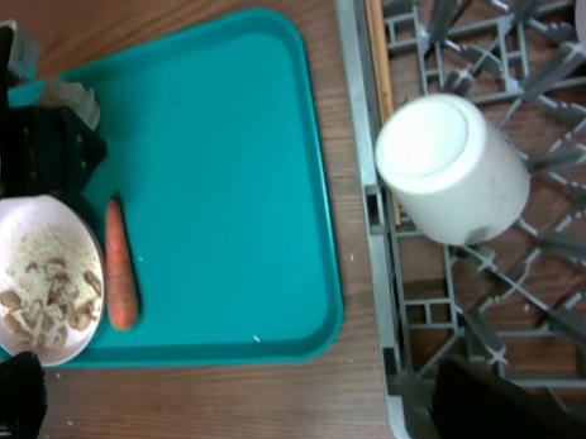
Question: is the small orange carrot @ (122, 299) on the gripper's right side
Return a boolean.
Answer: False

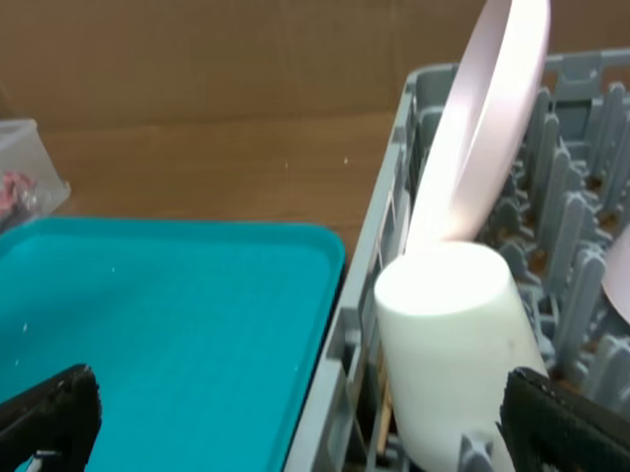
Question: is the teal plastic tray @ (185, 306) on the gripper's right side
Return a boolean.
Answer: False

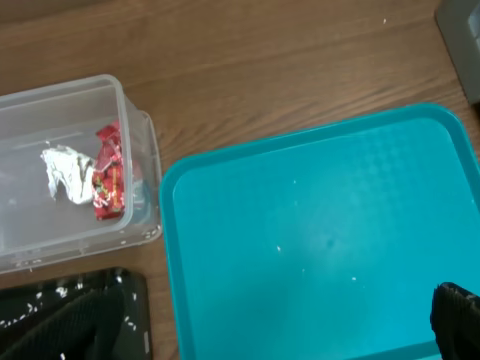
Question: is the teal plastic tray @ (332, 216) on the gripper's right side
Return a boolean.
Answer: True

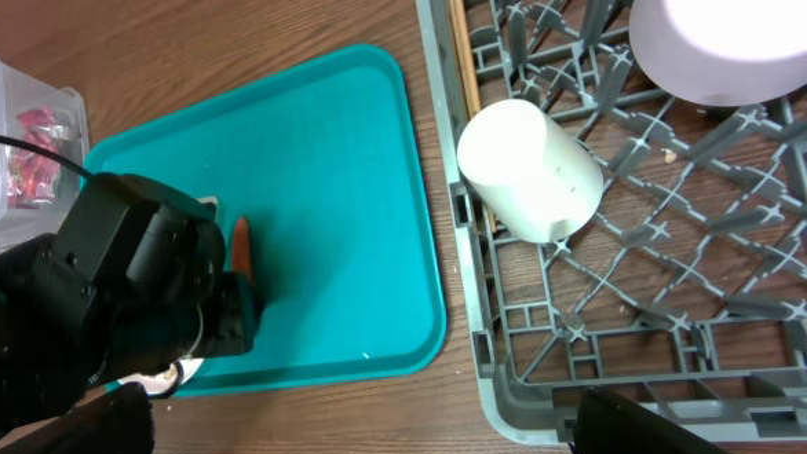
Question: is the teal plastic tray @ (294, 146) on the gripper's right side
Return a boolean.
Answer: False

